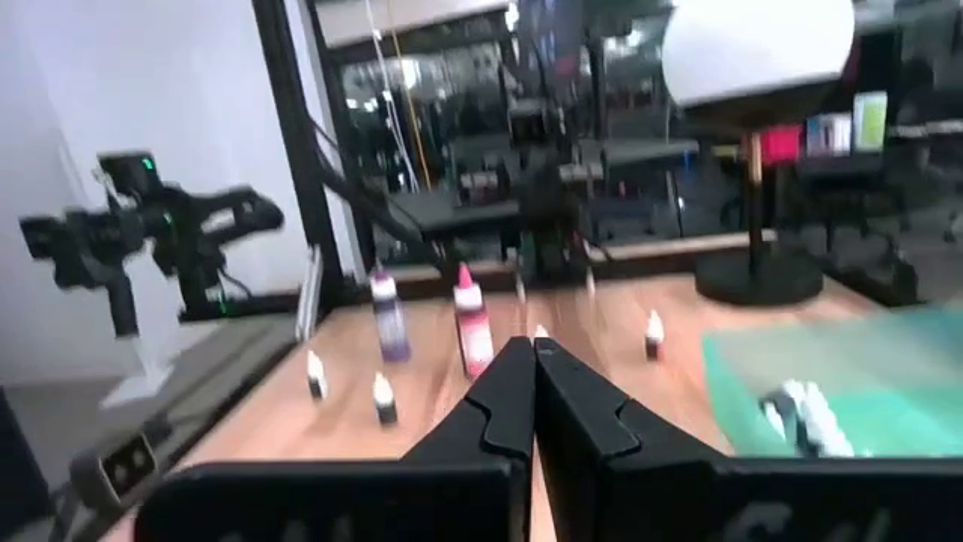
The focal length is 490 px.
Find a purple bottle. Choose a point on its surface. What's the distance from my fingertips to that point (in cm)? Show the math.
Where the fingertips would meet: at (536, 356), depth ≈ 10.9 cm
Purple bottle: at (388, 315), depth ≈ 58.5 cm
Forward = object depth - fingertip depth = 58.5 - 10.9 = 47.6 cm
Right of the fingertips ≈ -12.9 cm
Down from the fingertips ≈ 3.2 cm
Distance = √(forward² + right² + down²) = √(47.6² + (-12.9)² + 3.2²) = 49.4 cm
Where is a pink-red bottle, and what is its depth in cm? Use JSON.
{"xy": [470, 306], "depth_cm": 50.9}
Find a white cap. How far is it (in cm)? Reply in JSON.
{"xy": [382, 392], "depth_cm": 46.2}
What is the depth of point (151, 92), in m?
2.137
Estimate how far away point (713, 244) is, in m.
0.811
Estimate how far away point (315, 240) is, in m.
0.786
